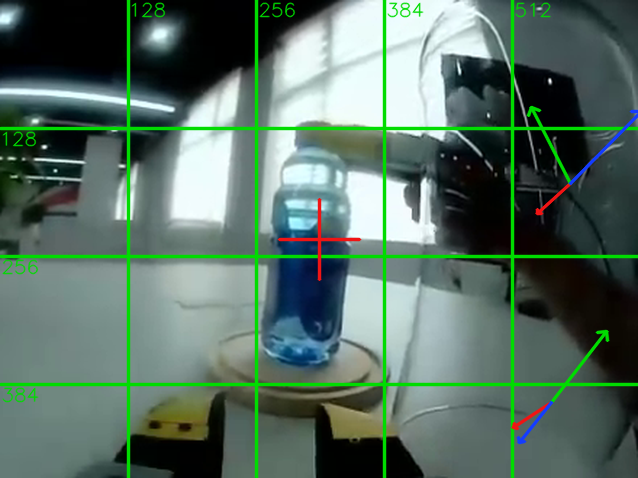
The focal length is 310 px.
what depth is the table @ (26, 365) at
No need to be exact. 16 cm
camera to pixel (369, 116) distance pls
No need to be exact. 175 cm
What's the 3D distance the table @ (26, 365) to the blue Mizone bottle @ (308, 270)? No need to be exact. 27 cm
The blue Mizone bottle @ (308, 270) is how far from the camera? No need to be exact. 24 cm
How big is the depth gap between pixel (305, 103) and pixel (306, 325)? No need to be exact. 195 cm
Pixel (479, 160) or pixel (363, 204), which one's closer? Pixel (479, 160)
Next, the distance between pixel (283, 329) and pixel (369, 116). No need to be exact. 174 cm
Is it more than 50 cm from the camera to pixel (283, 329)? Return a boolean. False
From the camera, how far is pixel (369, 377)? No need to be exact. 24 cm
